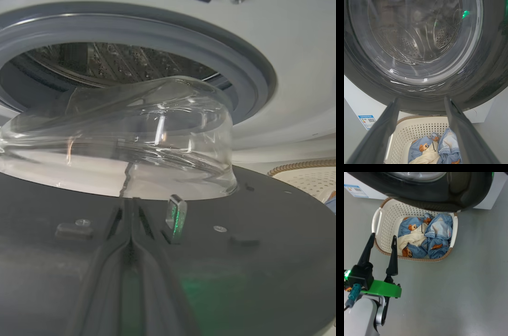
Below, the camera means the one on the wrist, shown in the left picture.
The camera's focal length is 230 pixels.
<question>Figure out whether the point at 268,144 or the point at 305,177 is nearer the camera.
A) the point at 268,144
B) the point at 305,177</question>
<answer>A) the point at 268,144</answer>
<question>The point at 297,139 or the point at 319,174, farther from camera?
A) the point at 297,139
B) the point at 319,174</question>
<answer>B) the point at 319,174</answer>
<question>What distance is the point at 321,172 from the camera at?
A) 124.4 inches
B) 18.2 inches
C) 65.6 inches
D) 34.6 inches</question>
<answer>B) 18.2 inches</answer>
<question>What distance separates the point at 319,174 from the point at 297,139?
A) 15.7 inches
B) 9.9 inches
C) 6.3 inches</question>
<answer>C) 6.3 inches</answer>
